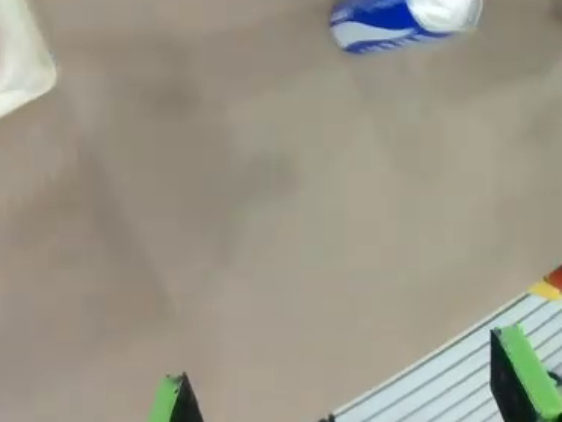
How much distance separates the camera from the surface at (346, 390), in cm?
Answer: I'd estimate 48.2 cm.
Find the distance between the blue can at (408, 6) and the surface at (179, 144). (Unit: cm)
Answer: The distance is about 19.0 cm.
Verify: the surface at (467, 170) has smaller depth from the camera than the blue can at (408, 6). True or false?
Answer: False.
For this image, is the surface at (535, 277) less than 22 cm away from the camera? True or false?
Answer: False.
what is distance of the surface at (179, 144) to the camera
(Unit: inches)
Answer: Somewhere near 15.6 in.
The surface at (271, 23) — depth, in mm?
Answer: 400 mm.
